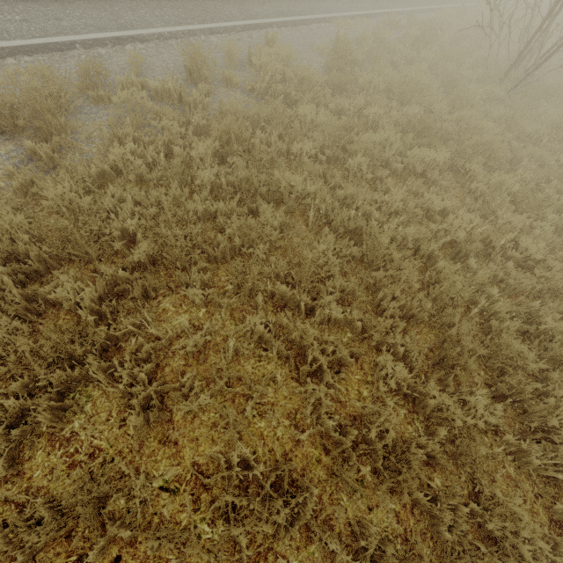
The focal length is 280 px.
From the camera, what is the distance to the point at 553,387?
331 centimetres

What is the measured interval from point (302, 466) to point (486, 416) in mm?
2014

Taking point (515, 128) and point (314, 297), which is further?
point (515, 128)

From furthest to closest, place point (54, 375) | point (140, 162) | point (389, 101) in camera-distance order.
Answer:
point (389, 101), point (140, 162), point (54, 375)

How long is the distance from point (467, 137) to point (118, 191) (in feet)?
23.0

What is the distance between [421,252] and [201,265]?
3174 mm

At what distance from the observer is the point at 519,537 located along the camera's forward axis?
237 cm

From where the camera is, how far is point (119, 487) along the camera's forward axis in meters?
2.22

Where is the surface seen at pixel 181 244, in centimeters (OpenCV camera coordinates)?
(-122, -46, 343)

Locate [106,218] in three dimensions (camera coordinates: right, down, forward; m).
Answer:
(-2.45, -0.88, 3.95)

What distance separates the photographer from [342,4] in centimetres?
1119

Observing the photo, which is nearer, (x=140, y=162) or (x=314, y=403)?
(x=314, y=403)

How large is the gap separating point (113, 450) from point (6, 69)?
7157 millimetres

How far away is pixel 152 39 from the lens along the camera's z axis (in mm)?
6902

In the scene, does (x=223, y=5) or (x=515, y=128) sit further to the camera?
(x=223, y=5)

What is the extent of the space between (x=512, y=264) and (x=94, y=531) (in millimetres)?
6019

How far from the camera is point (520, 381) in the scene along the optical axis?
325cm

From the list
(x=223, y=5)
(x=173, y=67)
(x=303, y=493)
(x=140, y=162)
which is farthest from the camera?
(x=223, y=5)

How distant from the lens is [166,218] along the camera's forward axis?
11.2 ft

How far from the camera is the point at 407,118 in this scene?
664 centimetres

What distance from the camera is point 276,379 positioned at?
123 inches

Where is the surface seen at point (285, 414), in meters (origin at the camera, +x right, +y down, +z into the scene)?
(0.04, 1.39, 2.94)

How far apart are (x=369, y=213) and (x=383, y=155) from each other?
67.3 inches
